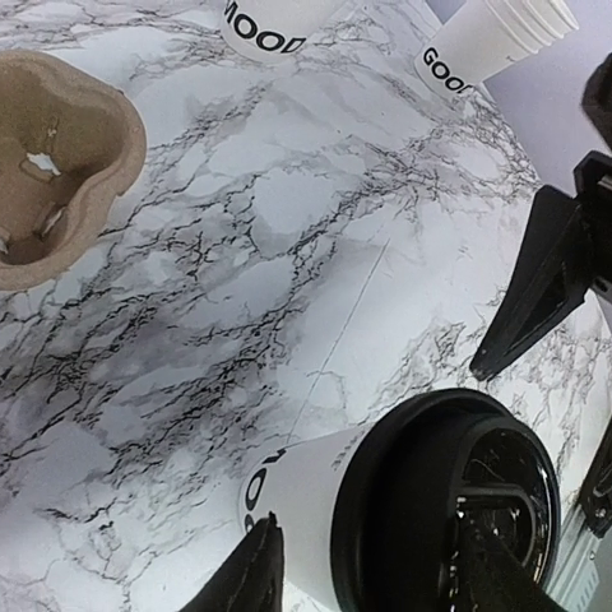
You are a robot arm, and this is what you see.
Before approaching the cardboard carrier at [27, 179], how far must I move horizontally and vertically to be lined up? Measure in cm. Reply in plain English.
16.3 cm to the left and 8.1 cm up to line up with the cardboard carrier at [27, 179].

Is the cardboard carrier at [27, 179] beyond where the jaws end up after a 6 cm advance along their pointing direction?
Yep

